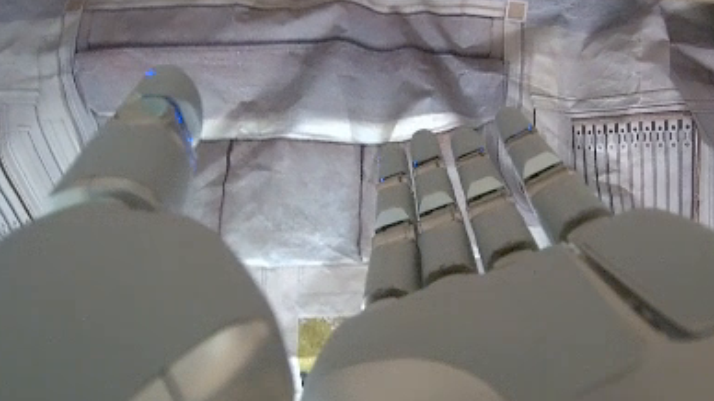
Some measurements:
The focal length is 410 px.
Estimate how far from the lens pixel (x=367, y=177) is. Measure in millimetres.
536 millimetres.

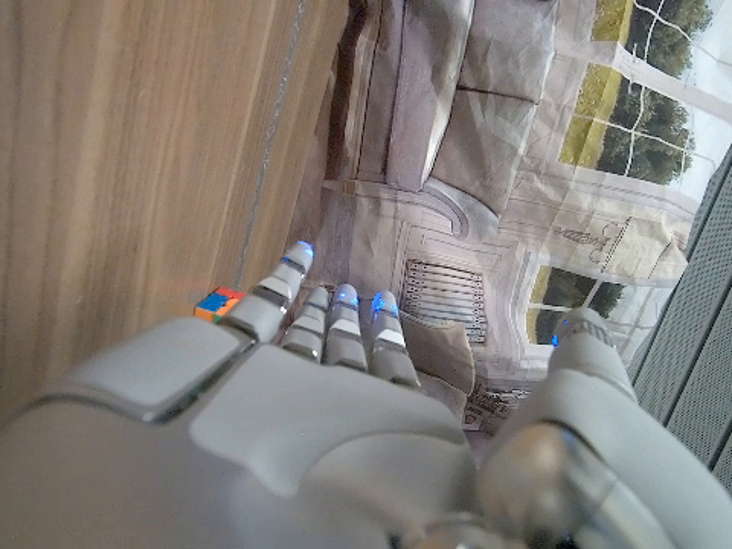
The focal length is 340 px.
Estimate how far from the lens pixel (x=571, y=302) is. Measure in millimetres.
707 millimetres.

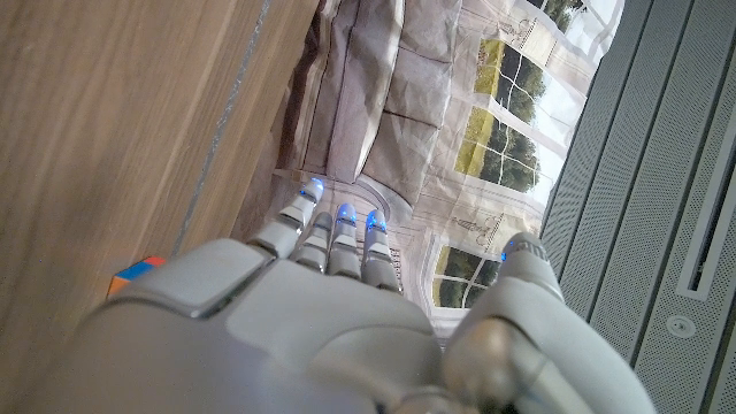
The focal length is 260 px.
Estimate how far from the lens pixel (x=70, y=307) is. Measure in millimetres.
195 millimetres.

